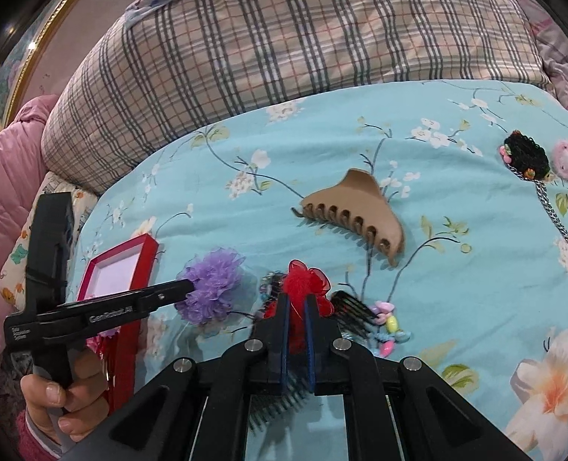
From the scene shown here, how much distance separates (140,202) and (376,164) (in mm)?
406

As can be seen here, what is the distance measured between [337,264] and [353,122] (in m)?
0.194

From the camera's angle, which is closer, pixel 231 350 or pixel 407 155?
pixel 231 350

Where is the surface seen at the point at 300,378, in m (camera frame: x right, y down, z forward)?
(0.011, 0.105, 0.141)

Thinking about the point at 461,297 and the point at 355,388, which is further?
the point at 461,297

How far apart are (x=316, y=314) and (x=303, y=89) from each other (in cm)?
37.5

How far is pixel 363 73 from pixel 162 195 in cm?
40.8

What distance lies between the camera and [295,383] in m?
0.140

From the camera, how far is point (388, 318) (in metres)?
0.137

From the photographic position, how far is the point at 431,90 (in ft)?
0.828

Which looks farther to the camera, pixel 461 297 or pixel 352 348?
pixel 461 297

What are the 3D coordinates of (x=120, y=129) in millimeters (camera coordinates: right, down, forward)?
(-368, -230, 386)

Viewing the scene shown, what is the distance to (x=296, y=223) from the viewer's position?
0.245 metres

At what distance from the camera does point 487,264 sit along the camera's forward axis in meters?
0.120

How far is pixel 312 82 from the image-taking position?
1.099 feet

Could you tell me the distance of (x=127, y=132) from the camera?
39.6cm

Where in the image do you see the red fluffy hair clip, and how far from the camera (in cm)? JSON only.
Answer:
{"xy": [304, 282], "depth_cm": 12.2}

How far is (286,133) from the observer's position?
31.0 centimetres
